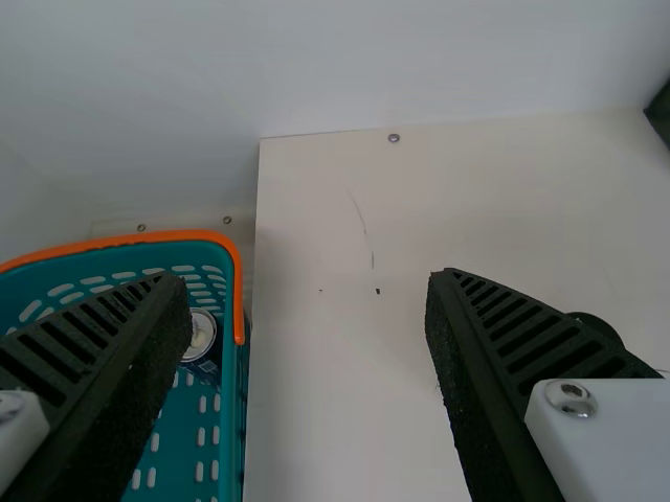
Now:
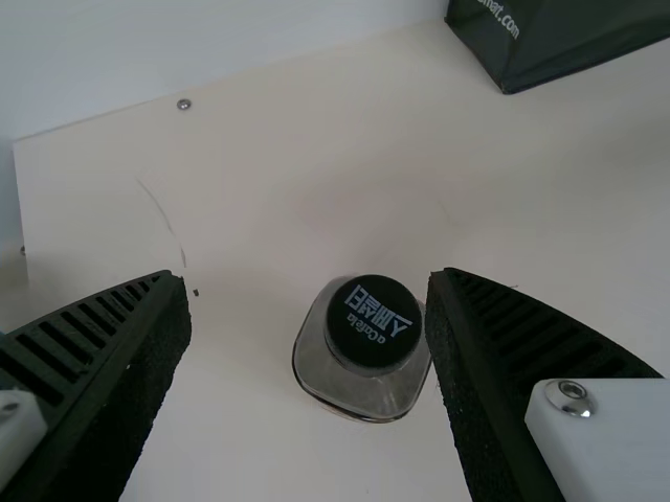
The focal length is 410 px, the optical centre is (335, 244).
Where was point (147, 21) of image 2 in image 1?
[394, 72]
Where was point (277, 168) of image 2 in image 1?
[462, 208]
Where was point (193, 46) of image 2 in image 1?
[418, 95]
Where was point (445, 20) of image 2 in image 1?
[644, 111]
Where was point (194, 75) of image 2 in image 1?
[408, 117]
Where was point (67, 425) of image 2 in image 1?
on the gripper
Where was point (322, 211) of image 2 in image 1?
[495, 254]
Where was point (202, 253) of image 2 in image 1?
[388, 261]
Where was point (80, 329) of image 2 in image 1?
on the gripper
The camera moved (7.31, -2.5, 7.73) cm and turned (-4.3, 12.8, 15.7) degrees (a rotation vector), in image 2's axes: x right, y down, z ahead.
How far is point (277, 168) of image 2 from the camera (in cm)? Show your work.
In image 1: (462, 208)
Lens distortion: small
Without the rotation = (462, 208) rotated by (4.3, -12.8, -15.7) degrees = (351, 159)
Parallax in x = 351 - 277 = 74 px
Pixels from centre = 351 - 335 = 16 px
Depth = (focal length · move right - pixels from centre · move ahead) / parallax = (410 · 7.31 - 16 · 7.73) / 74 = (2997.1 - 123.68) / 74 = 2873.42 / 74 = 38.8 cm
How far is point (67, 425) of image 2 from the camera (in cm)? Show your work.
In image 1: it moves with the camera, so can't triangulate
Depth by eye ≈ 6.7 cm
